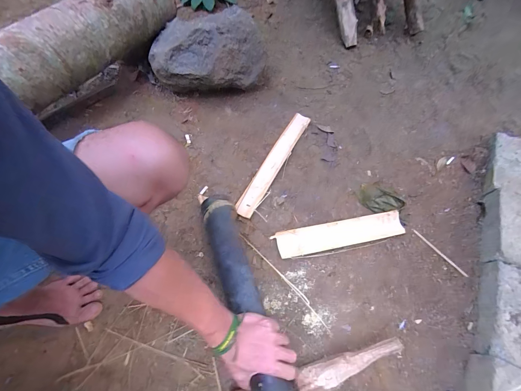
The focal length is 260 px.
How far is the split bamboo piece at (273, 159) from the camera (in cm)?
75.2
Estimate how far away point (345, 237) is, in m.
0.648
